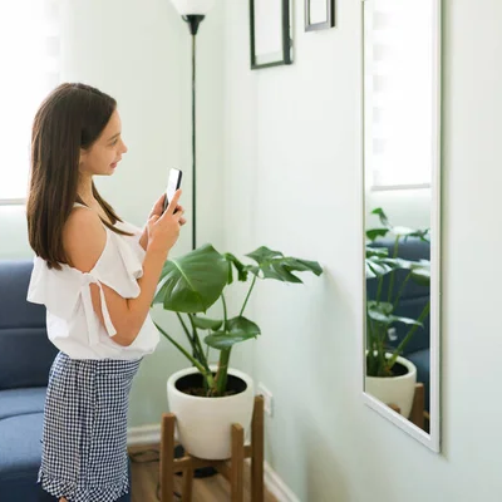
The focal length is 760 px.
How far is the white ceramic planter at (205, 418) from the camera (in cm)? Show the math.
Edge pixels: (196, 368), (196, 457)
Physical size ~ 28.0 cm
Size in the image = 457 - 368 = 89 px
Depth = focal length * physical size / size in the image = 760 * 28.0 / 89 = 239.1 cm
